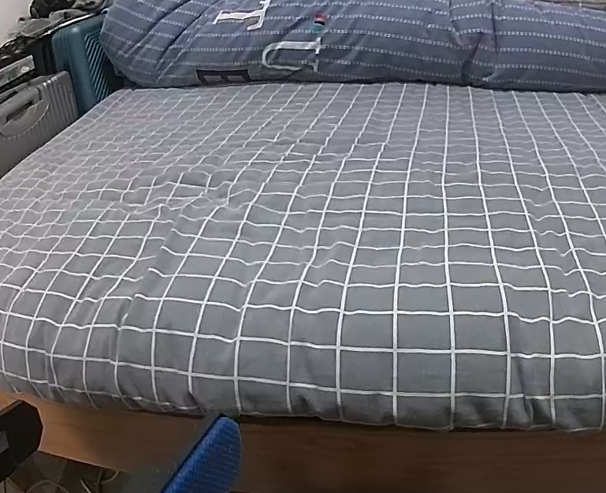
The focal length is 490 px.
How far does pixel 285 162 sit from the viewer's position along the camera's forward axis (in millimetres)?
749

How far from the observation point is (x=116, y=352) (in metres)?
0.477

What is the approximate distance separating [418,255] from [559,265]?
0.493 feet

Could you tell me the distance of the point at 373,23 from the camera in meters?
1.020

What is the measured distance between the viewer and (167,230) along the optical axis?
622 mm

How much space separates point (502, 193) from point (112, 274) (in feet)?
1.655

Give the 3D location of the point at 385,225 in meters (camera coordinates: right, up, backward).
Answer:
(0.096, 0.025, -0.561)

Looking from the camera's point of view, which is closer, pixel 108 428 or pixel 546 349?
pixel 546 349

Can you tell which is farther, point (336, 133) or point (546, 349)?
point (336, 133)

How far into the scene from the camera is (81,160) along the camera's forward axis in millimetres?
934

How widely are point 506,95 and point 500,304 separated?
739 millimetres

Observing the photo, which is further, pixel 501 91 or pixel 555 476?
pixel 501 91

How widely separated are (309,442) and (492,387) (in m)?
0.205

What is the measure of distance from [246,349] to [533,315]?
0.869 ft

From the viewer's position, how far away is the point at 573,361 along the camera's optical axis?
0.364 m

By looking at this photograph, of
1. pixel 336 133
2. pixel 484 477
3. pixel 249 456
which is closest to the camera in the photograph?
pixel 484 477

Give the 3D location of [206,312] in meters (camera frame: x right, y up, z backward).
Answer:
(-0.097, -0.063, -0.474)

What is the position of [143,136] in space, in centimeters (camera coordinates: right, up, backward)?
(-35.5, 23.5, -99.6)

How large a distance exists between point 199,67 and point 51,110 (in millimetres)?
426

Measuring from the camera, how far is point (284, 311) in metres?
0.458

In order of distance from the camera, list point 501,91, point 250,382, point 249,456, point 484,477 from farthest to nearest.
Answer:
point 501,91
point 249,456
point 484,477
point 250,382

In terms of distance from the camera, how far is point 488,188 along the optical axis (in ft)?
1.991

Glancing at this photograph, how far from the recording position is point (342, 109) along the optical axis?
3.169ft
